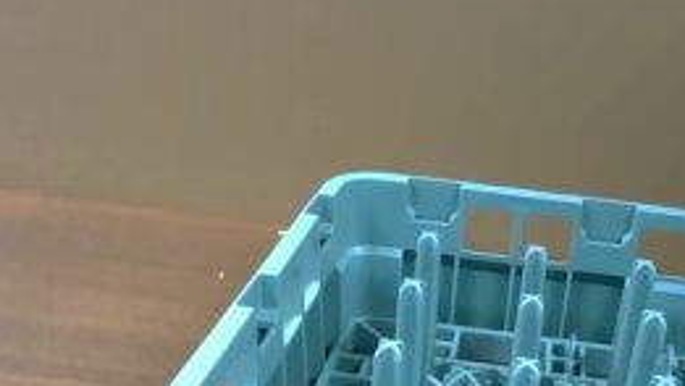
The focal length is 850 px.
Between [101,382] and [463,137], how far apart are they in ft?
0.932

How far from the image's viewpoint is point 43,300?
0.542 meters

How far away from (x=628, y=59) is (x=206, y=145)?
12.07 inches

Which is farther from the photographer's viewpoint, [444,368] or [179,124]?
[179,124]

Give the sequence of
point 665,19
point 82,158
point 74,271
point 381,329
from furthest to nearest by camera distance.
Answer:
1. point 82,158
2. point 74,271
3. point 665,19
4. point 381,329

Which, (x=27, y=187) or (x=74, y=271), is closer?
(x=74, y=271)

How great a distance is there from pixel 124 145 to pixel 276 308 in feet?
1.147

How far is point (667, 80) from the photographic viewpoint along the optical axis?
54.5 centimetres

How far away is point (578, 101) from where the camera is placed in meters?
0.566

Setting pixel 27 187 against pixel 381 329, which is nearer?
pixel 381 329

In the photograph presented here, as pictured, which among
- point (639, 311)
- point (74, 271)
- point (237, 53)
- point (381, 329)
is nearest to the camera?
point (639, 311)

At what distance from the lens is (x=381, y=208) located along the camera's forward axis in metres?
0.468

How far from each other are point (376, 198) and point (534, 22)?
0.181 m

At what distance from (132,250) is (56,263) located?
4.8cm

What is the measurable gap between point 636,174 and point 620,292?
0.147m

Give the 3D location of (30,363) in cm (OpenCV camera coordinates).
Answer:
(-16.2, 9.1, 47.6)

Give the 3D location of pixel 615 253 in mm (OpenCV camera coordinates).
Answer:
(148, 32, 443)

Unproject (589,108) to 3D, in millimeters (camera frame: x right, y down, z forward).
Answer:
(168, -57, 565)

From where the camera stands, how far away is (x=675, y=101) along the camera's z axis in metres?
0.548

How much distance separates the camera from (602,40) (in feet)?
1.799

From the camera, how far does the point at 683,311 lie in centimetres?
44.1

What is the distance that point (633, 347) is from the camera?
433 millimetres

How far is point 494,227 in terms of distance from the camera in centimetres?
46.7
